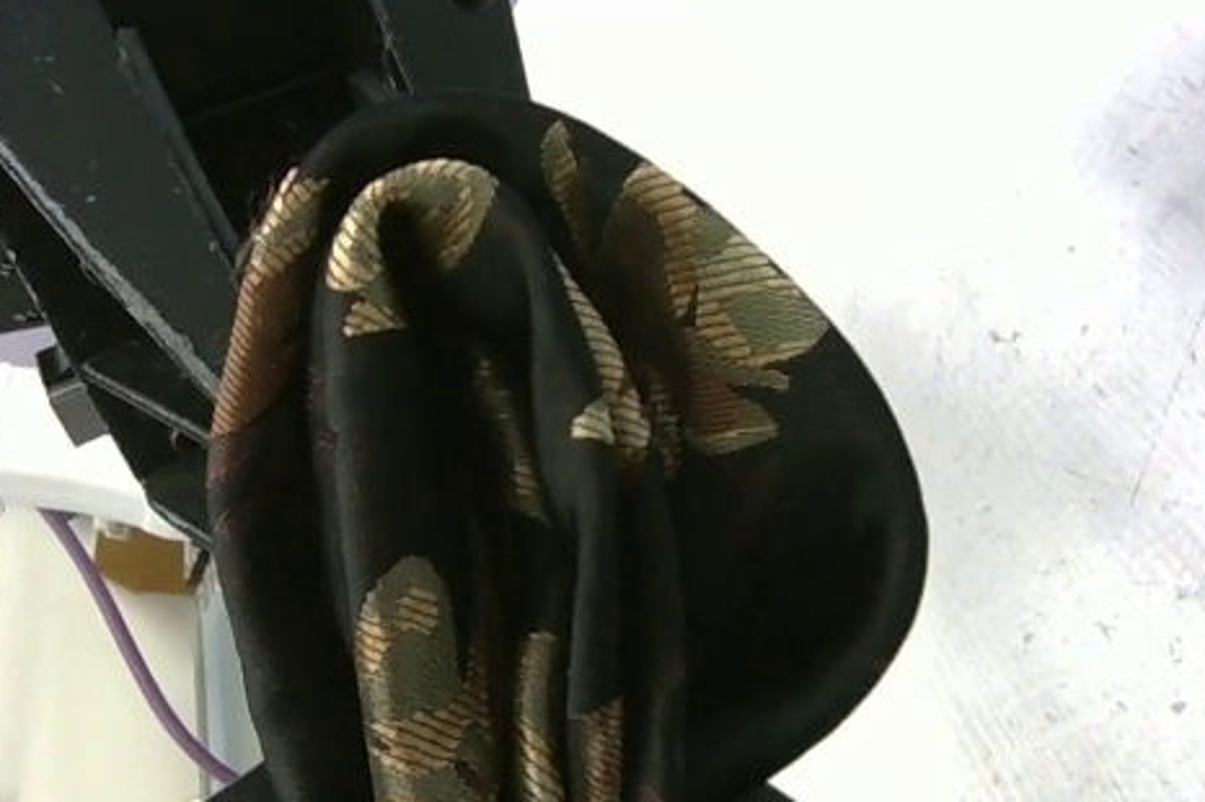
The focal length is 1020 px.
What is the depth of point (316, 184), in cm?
8.4
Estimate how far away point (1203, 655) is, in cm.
22.2
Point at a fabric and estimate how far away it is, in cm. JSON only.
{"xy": [567, 505], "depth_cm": 8.3}
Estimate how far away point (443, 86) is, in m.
0.118
